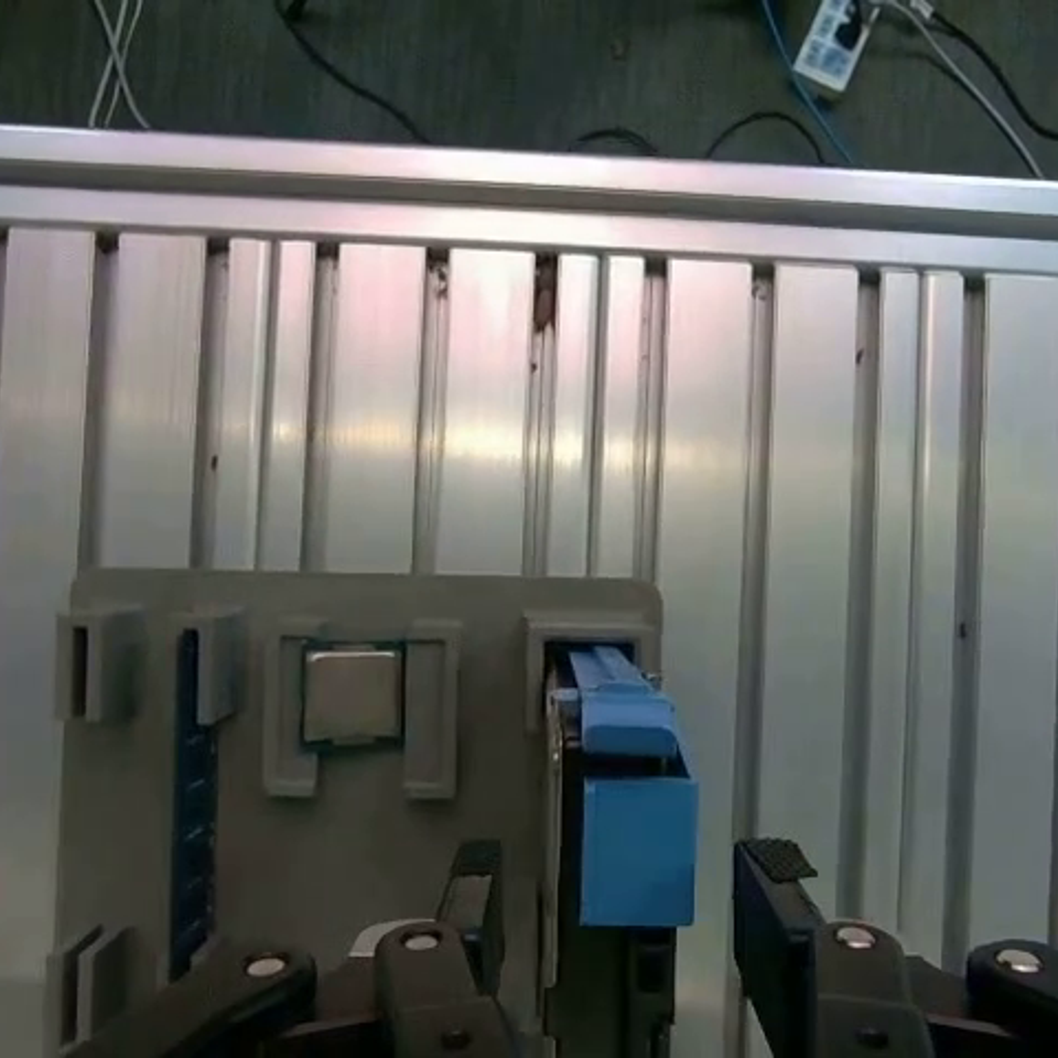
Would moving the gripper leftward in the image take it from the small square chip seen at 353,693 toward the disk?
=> no
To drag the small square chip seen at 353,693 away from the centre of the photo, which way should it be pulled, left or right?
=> left
